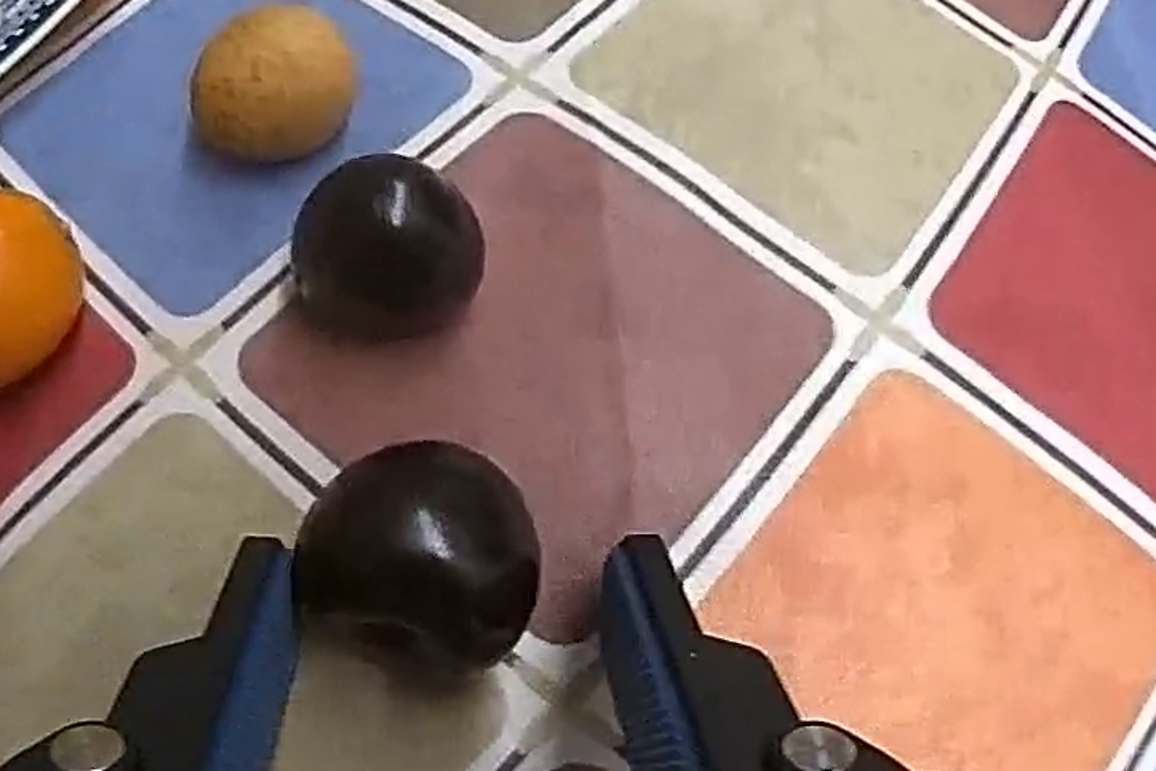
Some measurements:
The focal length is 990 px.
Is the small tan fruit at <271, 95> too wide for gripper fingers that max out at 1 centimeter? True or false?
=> true
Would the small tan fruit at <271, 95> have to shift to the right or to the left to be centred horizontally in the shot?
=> right
